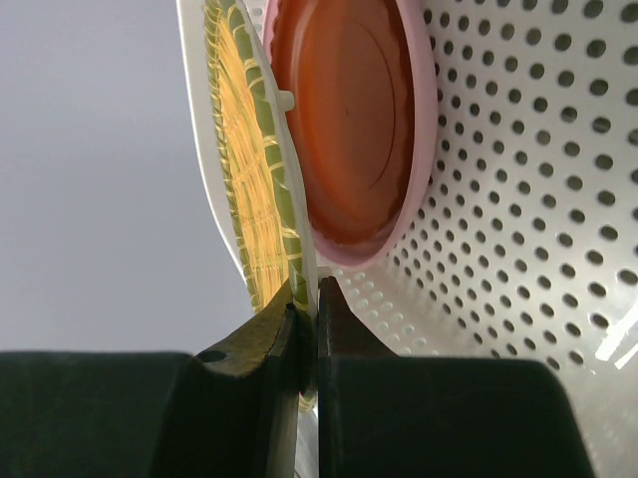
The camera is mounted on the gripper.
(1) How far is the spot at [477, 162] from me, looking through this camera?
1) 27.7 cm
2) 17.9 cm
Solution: 2)
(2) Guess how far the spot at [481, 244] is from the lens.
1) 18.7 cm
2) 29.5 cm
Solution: 1)
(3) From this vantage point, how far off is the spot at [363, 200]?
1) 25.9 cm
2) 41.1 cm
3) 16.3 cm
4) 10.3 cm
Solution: 1)
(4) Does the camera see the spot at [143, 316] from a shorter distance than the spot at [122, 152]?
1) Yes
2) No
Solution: 2)
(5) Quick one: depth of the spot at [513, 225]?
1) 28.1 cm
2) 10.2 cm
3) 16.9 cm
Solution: 3)
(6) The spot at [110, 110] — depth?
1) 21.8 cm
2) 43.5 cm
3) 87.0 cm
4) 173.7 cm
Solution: 2)
